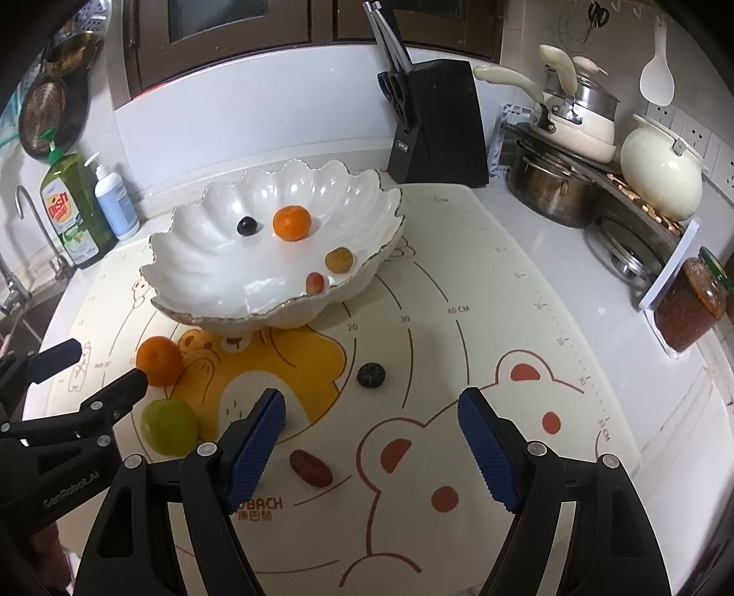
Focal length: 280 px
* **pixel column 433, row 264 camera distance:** 31 centimeters.
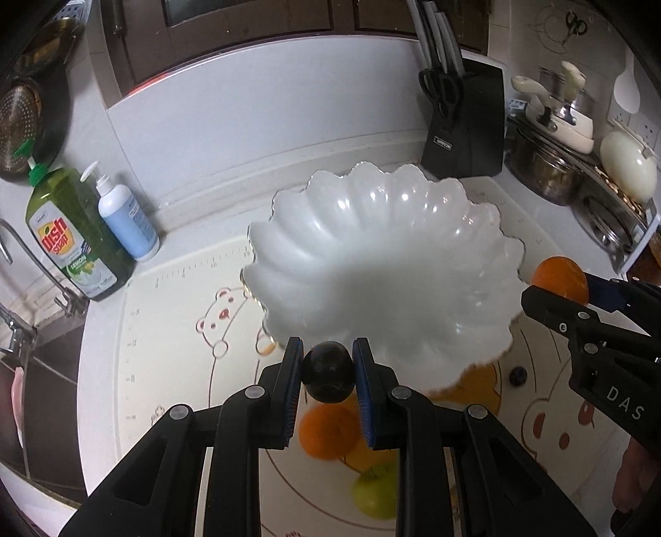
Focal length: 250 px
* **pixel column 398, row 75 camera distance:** 31 centimeters.
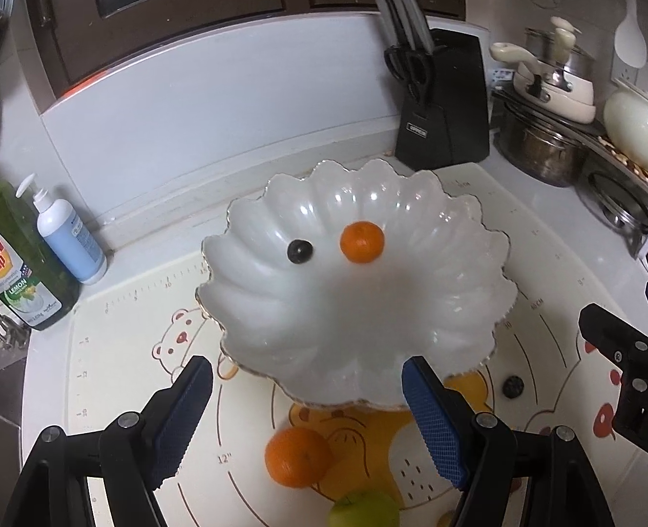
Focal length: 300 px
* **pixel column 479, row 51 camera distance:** 31 centimeters.
